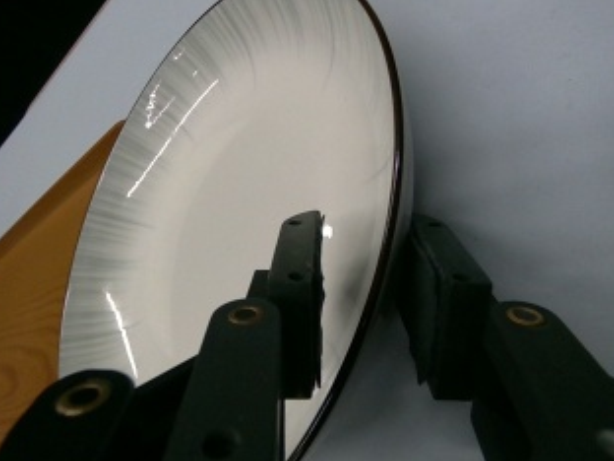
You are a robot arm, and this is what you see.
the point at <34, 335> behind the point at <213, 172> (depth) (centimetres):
12
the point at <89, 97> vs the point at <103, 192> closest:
point at <103, 192>
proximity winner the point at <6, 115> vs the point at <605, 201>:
point at <605, 201>
